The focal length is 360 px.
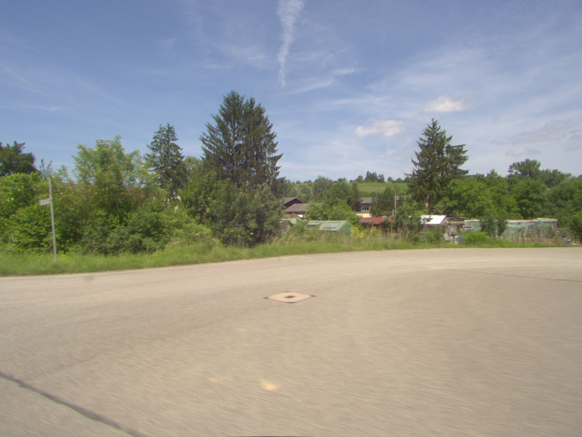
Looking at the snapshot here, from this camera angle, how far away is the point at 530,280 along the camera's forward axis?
9.35 meters

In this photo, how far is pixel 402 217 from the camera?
26.5 meters

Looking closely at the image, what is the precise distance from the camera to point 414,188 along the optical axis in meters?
66.9

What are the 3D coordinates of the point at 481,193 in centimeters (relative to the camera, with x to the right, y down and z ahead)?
(3081, -390, 6041)

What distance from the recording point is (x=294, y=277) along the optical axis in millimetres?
9817

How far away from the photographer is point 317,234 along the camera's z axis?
799 inches

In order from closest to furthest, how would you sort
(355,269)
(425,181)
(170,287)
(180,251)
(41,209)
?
1. (170,287)
2. (355,269)
3. (180,251)
4. (41,209)
5. (425,181)

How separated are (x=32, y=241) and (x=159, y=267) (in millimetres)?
9228

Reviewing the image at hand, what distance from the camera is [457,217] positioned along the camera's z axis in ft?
177

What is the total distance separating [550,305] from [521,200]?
87.9 meters

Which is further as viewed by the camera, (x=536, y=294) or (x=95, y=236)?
(x=95, y=236)

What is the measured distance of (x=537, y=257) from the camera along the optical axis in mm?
15617

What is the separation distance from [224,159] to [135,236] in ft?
160

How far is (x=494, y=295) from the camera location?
7534 mm

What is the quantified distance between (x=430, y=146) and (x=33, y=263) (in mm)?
64662

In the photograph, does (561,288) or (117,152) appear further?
(117,152)

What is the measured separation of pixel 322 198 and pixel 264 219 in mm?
11880

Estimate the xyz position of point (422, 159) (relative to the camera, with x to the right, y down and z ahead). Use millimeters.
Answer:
(23035, -9962, 64701)

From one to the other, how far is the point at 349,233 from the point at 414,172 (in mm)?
46776

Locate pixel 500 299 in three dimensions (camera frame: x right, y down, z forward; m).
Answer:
(4.06, 1.51, 7.21)

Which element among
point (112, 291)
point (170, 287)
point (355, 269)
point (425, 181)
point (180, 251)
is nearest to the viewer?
point (112, 291)

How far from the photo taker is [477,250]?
2057 centimetres

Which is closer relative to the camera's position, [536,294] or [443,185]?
[536,294]
